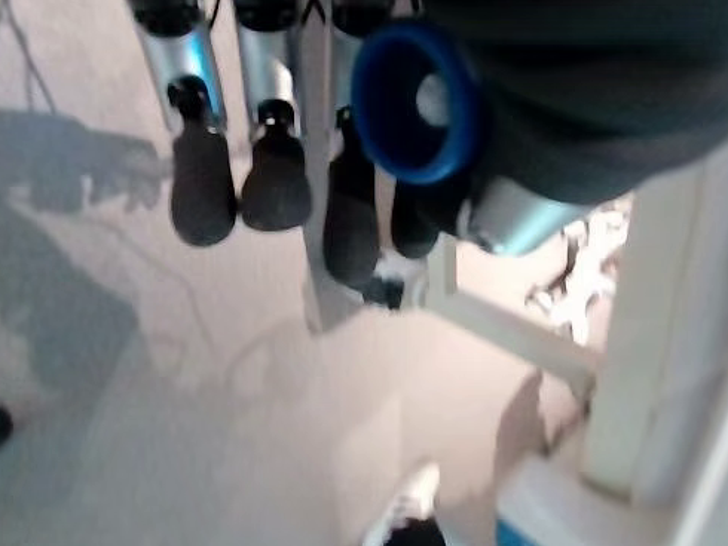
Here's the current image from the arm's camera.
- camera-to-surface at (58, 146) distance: 45.4 centimetres
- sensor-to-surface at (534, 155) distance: 6.8 centimetres
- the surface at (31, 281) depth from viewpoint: 47.3 centimetres
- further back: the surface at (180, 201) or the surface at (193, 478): the surface at (193, 478)
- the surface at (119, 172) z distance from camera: 50.1 centimetres
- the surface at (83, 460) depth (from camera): 57.3 centimetres
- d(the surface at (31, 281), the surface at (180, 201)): 47.2 centimetres
